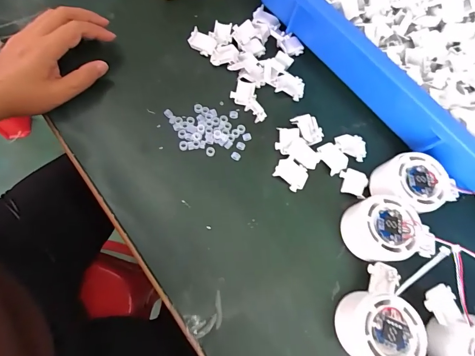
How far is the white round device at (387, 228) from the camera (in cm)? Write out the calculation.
Endpoints: (341, 237), (434, 237)
True span ≈ 9.0 cm
Span in the image = 434 − 341 = 93 px
Focal length ≈ 330 px
Distance from the camera = focal length × true span / span in the image = 330 × 9.0 / 93 = 31.9 cm
